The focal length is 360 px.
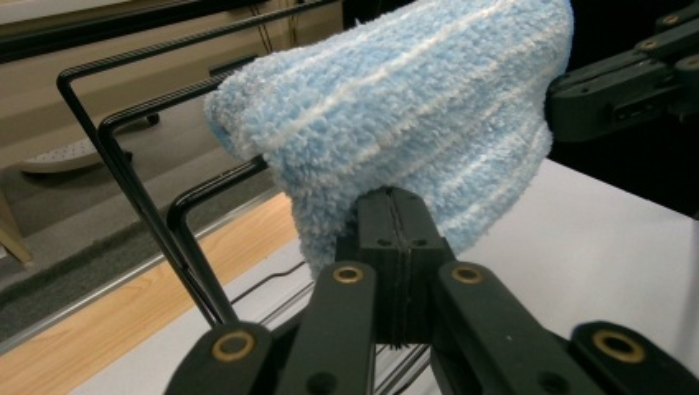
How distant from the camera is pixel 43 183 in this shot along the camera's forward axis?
1472 mm

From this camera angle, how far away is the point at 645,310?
1.121ft

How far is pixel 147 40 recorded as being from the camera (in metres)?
1.134

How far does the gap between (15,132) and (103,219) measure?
1.323 feet

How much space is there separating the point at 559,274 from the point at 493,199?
31.3 cm

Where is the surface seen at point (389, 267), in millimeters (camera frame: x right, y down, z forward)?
(9, 15, 78)

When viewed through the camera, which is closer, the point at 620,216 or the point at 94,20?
the point at 620,216

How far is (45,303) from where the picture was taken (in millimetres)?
1060

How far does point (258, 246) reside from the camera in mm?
434

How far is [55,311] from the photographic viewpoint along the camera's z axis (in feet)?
3.419

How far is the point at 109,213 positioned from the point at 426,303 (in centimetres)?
155.7

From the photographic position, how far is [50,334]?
355mm

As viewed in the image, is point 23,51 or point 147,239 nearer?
point 23,51

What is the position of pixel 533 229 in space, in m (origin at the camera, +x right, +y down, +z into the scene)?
(0.217, 0.038, 0.423)

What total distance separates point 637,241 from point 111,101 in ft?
4.499

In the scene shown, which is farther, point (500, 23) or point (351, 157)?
point (500, 23)

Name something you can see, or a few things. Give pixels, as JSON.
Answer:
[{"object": "towel", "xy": [412, 116]}]

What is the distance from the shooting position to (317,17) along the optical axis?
59.01 inches
